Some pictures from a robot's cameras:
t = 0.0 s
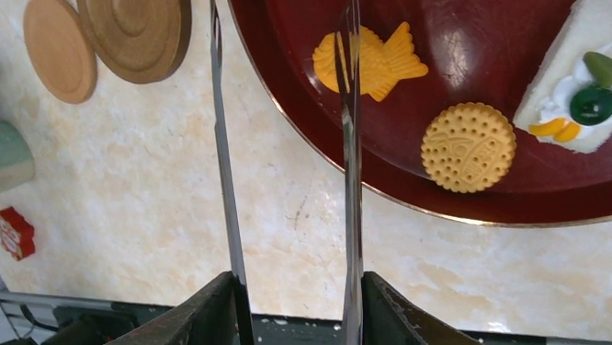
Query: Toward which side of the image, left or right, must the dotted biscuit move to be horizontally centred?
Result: left
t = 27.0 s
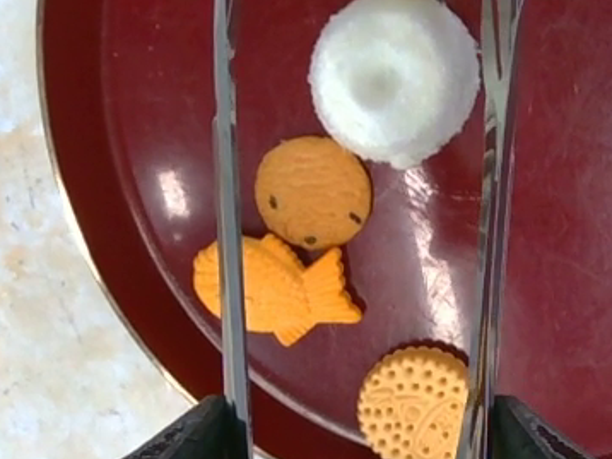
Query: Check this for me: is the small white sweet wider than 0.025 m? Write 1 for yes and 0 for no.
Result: 1
